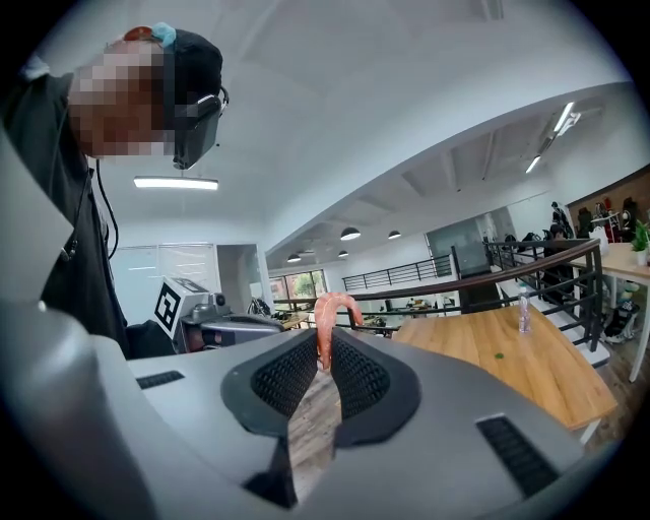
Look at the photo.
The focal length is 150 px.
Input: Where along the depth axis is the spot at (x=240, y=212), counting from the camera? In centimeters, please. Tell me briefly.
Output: The camera sees the spot at (x=240, y=212) at a depth of 263.8 cm.
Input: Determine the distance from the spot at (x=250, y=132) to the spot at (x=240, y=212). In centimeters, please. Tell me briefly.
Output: A string stretched from the spot at (x=250, y=132) to the spot at (x=240, y=212) would measure 145.1 cm.
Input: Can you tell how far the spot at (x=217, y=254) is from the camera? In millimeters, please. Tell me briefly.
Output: The spot at (x=217, y=254) has a depth from the camera of 2451 mm.
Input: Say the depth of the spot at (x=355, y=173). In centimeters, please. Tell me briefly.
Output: The camera sees the spot at (x=355, y=173) at a depth of 129.9 cm.
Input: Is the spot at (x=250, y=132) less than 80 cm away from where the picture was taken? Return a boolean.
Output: False
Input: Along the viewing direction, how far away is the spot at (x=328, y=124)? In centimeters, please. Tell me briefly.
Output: From the viewpoint of this photo, the spot at (x=328, y=124) is 149.7 cm away.
